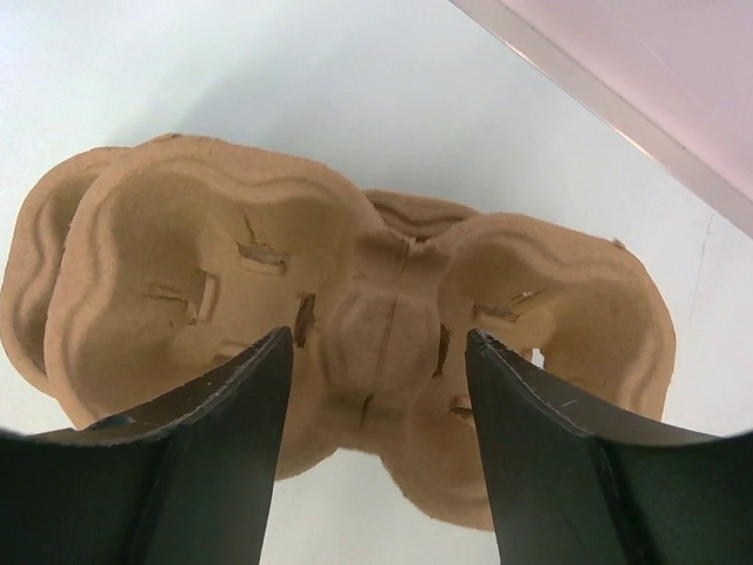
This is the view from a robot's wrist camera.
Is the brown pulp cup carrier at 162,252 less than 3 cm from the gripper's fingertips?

No.

